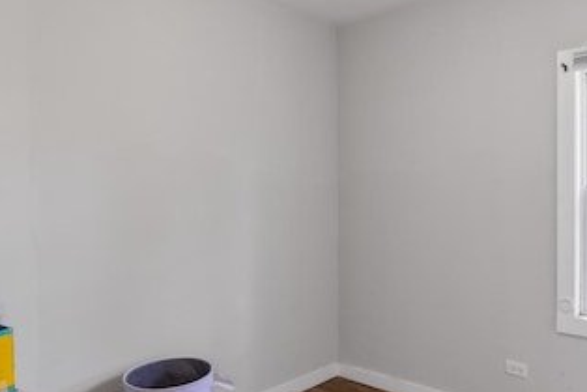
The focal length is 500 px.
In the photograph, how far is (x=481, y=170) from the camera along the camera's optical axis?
272cm

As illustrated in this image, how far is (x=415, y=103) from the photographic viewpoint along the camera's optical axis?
3009mm

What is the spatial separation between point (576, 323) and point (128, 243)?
2184 millimetres

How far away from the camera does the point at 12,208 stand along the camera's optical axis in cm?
204

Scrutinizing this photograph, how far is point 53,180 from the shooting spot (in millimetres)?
2161

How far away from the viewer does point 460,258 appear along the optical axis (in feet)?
9.23

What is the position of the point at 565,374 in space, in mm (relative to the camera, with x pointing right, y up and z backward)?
(1356, -887, -2413)

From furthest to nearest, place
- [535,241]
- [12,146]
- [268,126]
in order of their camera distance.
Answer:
[268,126] → [535,241] → [12,146]

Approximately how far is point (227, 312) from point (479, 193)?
1541 mm

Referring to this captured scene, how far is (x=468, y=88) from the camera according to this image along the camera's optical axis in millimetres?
2771

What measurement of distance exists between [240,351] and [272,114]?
4.56 ft

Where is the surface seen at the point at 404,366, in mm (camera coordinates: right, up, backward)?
(701, -1064, -3089)

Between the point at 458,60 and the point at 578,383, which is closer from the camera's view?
the point at 578,383

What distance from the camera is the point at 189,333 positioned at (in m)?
2.64

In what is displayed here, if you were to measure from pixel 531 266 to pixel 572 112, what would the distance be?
2.60 feet

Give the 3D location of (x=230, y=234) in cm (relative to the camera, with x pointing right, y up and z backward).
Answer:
(-34, -21, -283)

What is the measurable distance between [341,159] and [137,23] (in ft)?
5.11

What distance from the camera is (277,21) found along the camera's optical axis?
308 centimetres

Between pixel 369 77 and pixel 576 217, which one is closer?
pixel 576 217

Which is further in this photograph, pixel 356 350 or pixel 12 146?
pixel 356 350

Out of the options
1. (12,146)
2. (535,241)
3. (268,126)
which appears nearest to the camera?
(12,146)

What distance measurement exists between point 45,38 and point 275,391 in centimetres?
222

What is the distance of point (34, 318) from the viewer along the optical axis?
6.87ft
